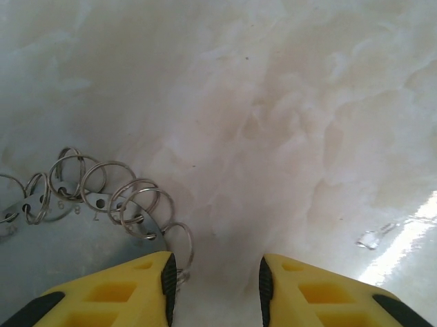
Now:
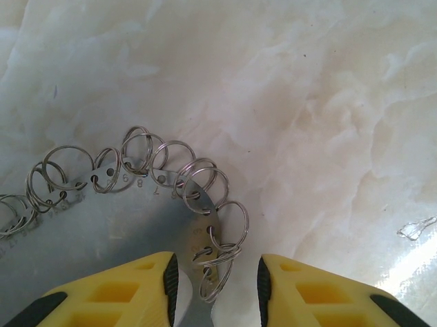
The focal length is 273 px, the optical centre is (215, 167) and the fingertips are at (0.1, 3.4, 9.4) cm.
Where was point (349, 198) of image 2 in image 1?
[304, 209]
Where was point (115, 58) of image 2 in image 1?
[44, 72]
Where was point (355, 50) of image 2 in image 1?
[299, 49]
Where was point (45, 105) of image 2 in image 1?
out of view
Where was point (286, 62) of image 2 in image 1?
[228, 66]
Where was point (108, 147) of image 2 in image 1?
[38, 173]
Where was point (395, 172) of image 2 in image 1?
[349, 178]
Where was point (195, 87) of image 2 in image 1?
[132, 99]
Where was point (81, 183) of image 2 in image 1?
[11, 214]
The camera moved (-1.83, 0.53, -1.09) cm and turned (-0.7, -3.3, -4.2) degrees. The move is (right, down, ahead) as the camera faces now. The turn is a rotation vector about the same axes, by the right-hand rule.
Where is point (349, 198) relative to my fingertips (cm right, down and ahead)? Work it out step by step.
Same point in image 1: (304, 209)
Lens distortion: small
With the camera's turn undone = (304, 209) rotated by (0.7, 3.3, 4.2) degrees = (318, 214)
Disparity in x = 318 - 349 = -31 px
Pixels from centre = 318 - 215 = 103 px
Depth = (focal length · move right - pixels from centre · move ahead) / disparity = (273 · (-1.83) - 103 · (-1.09)) / (-31) = (-499.59 - (-112.27)) / (-31) = -387.32 / (-31) = 12.5 cm
Right of the camera = (x - centre x) · depth / focal length = (349 - 215) · 12.5 / 273 = 6.1 cm
Down from the camera = (y - centre y) · depth / focal length = (198 - 167) · 12.5 / 273 = 1.4 cm
From the fingertips = (right, down, depth) - fingertips = (6.1, 1.4, 12.5) - (0.1, 3.4, 9.4) = (6.0, -2.0, 3.1) cm
Would the fingertips close on that exact spot? no
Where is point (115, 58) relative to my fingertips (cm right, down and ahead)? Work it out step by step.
Same point in image 1: (44, 72)
Lens distortion: small
With the camera's turn undone = (44, 72) rotated by (0.7, 3.3, 4.2) degrees = (72, 60)
Disparity in x = 72 - 115 = -43 px
Pixels from centre = 72 - 215 = -143 px
Depth = (focal length · move right - pixels from centre · move ahead) / disparity = (273 · (-1.83) - (-143) · (-1.09)) / (-43) = (-499.59 - 155.87) / (-43) = -655.46 / (-43) = 15.2 cm
Right of the camera = (x - centre x) · depth / focal length = (115 - 215) · 15.2 / 273 = -5.6 cm
Down from the camera = (y - centre y) · depth / focal length = (58 - 167) · 15.2 / 273 = -6.1 cm
From the fingertips = (right, down, depth) - fingertips = (-5.6, -6.1, 15.2) - (0.1, 3.4, 9.4) = (-5.7, -9.5, 5.8) cm
Would the fingertips close on that exact spot? no
